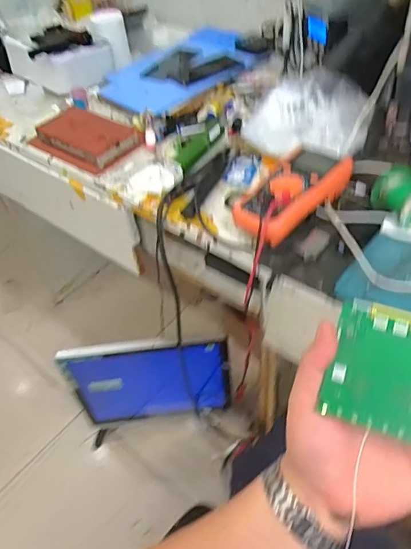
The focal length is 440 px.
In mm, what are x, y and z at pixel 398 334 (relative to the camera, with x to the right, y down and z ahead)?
(136, 42, 307)

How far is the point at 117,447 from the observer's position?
1.227 m

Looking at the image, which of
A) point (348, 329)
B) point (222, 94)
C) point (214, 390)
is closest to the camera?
point (348, 329)

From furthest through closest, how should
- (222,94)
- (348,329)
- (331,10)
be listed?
1. (222,94)
2. (331,10)
3. (348,329)

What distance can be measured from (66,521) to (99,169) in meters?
0.959

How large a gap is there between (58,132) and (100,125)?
79 millimetres

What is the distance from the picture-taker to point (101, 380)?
1.049m

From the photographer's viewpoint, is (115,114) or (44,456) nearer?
(115,114)

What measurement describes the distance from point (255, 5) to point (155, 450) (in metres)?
1.237

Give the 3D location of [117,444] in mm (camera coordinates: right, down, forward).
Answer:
(-248, 481, 1229)

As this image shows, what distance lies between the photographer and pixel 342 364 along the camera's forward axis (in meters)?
0.308

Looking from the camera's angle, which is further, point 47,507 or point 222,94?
point 47,507

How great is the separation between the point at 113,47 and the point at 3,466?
1.123 metres

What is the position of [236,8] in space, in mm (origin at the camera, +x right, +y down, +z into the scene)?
(83, -717, 1177)

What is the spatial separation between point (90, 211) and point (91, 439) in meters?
0.782

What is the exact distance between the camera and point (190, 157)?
2.368 ft

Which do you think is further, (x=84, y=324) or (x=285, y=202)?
(x=84, y=324)

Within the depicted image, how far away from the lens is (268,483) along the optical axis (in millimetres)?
335

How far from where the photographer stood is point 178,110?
0.859 metres

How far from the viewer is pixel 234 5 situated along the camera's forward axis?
1174 millimetres

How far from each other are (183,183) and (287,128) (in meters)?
0.202

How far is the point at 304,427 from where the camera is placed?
0.312 meters

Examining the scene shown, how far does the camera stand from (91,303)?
1653 millimetres
